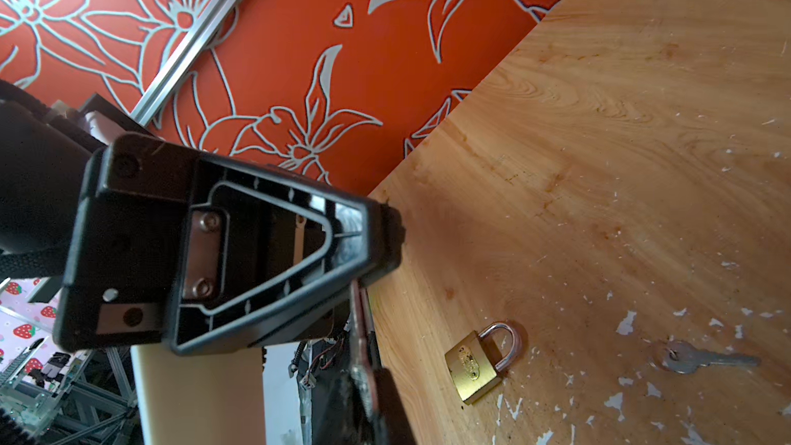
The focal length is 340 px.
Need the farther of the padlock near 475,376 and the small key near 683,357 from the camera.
padlock
